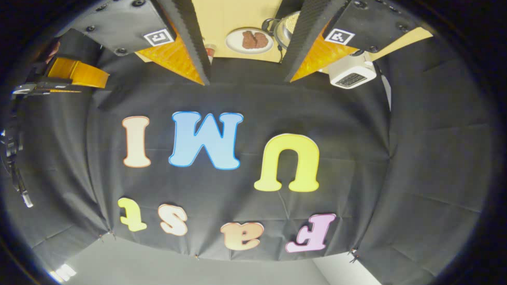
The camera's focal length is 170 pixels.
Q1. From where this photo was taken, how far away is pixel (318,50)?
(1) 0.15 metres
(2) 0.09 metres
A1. 2

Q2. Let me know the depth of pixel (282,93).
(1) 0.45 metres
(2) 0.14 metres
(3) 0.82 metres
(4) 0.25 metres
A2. 3

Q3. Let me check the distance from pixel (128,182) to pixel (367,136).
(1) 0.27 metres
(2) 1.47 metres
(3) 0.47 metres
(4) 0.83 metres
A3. 2

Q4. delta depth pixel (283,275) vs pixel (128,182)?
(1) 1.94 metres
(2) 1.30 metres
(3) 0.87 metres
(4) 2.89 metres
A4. 3

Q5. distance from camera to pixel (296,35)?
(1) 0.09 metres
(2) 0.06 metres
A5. 1

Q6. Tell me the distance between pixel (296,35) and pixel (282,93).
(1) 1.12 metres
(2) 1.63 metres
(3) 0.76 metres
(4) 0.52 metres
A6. 3

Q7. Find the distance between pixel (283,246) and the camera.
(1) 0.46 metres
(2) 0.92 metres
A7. 2

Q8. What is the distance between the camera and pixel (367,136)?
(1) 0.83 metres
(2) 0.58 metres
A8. 1

